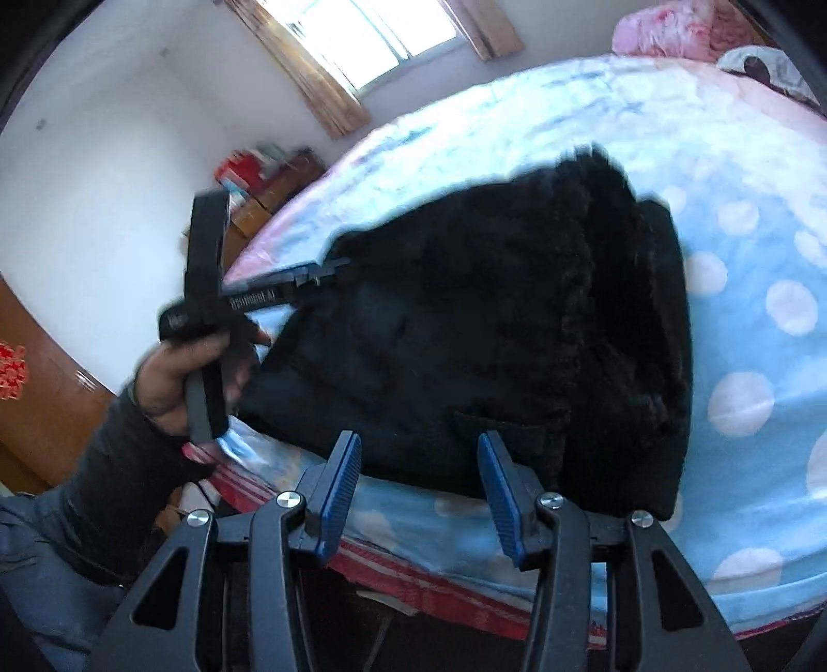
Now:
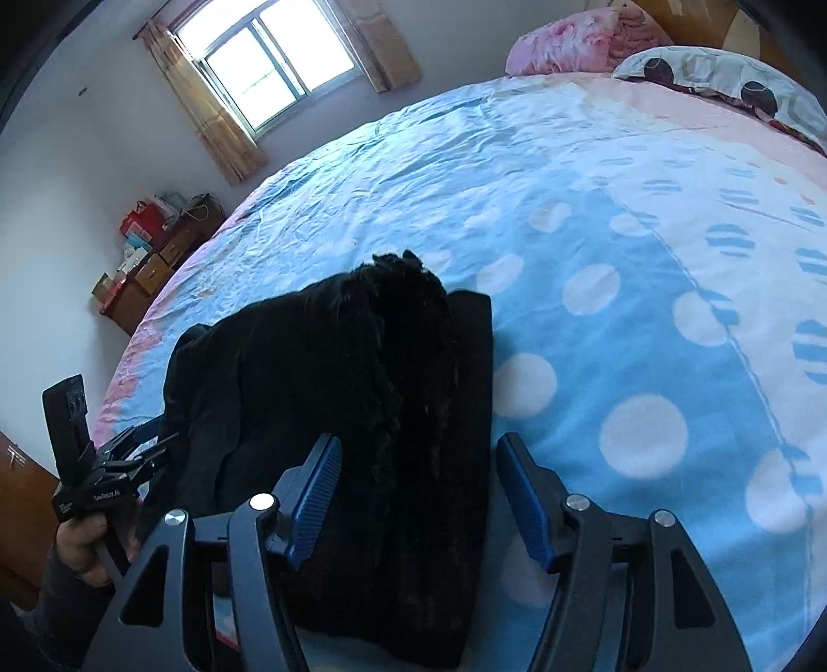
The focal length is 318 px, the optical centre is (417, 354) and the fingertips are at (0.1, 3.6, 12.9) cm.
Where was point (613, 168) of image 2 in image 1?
[736, 145]
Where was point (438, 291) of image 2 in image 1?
[631, 194]
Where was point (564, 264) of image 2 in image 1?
[716, 200]
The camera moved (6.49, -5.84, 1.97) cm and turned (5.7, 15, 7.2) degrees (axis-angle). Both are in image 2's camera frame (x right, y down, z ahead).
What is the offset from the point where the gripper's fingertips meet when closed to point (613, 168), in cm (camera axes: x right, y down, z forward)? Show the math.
Same point in image 1: (736, 145)
Lens distortion: too large to triangulate
Depth ≈ 18.6 cm
Right of the camera ≈ 15.8 cm
Down from the camera ≈ -15.0 cm
Offset = (right, down, depth) - fingertips = (15.8, -15.0, 18.6) - (0.1, 3.6, 12.9) = (15.7, -18.6, 5.7) cm
Between the fingers? no
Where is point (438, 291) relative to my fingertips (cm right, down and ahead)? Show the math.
Same point in image 1: (631, 194)
Lens distortion: too large to triangulate
Depth ≈ 12.9 cm
Right of the camera = (x - centre x) * depth / focal length = (438 - 417) * 12.9 / 318 = 0.9 cm
Down from the camera = (y - centre y) * depth / focal length = (291 - 354) * 12.9 / 318 = -2.6 cm
Offset = (right, down, depth) - fingertips = (0.9, -2.6, 12.9) - (0.1, 3.6, 12.9) = (0.8, -6.2, 0.0) cm
Between the fingers? no
